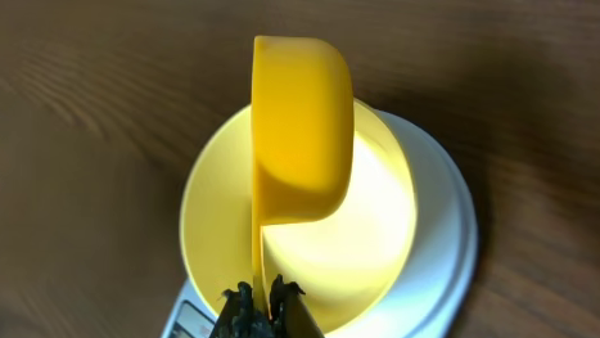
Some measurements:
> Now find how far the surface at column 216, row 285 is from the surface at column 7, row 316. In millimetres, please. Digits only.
320
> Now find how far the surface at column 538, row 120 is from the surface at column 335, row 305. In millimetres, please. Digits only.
148
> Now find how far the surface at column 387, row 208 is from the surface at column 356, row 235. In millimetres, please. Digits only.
21
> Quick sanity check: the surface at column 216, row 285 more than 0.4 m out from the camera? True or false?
false
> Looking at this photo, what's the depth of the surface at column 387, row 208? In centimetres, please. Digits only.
21.2
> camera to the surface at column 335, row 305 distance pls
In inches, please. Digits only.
8.1
